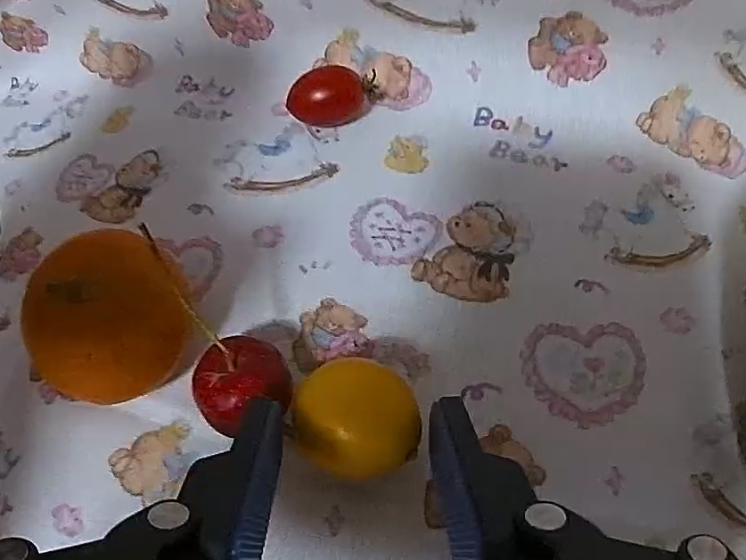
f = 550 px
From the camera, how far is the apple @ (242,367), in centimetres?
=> It's 13.1 cm away.
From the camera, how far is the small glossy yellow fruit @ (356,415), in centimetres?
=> It's 11.4 cm away.
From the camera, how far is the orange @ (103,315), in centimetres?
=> It's 12.6 cm away.
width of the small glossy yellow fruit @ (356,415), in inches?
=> Roughly 1.1 in.
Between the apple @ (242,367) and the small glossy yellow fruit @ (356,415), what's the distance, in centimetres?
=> Best guess: 3.3 cm.
